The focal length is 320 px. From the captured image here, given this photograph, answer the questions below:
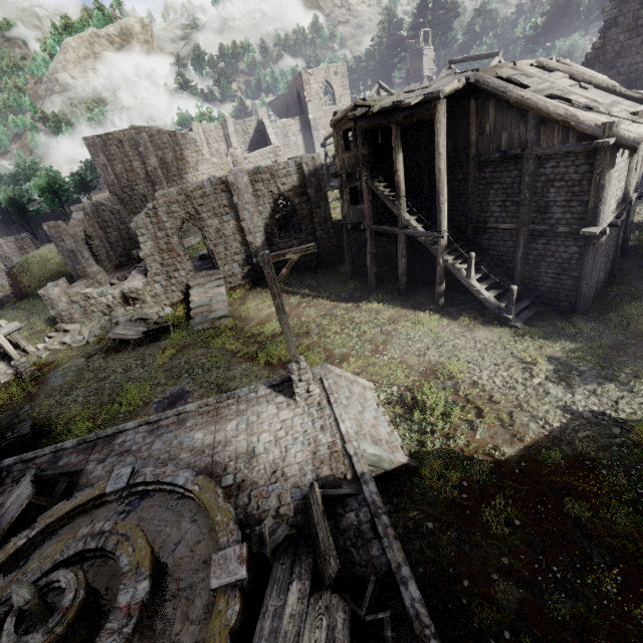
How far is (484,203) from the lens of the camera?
1486cm

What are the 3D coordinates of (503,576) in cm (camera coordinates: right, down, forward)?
(384, 536, 676)

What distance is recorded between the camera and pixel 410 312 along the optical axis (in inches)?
658

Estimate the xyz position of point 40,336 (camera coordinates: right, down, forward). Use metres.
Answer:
(-20.70, 1.07, 23.70)

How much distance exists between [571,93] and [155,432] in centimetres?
2007

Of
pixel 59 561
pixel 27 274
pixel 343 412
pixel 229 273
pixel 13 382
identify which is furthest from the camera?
pixel 27 274

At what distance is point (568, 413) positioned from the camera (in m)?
9.80

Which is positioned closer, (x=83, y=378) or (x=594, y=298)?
(x=594, y=298)

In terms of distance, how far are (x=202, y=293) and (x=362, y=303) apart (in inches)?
441

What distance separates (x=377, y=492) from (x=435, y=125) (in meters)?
13.5

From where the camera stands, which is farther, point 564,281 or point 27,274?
point 27,274

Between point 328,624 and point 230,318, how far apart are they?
17012 mm

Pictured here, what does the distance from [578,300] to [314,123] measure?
39.7m

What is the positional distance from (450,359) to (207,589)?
35.2 feet

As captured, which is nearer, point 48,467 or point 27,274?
point 48,467

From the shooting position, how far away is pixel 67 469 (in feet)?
30.9

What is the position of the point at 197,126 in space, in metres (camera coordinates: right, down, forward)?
(-16.47, -25.95, 42.69)

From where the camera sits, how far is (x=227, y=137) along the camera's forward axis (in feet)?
146

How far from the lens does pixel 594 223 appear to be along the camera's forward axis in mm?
11797

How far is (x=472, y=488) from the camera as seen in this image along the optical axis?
27.6 feet

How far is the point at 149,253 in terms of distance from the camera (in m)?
22.1

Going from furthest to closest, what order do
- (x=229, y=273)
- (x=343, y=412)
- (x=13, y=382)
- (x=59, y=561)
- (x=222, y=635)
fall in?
(x=229, y=273)
(x=13, y=382)
(x=343, y=412)
(x=59, y=561)
(x=222, y=635)

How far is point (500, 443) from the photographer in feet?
30.8
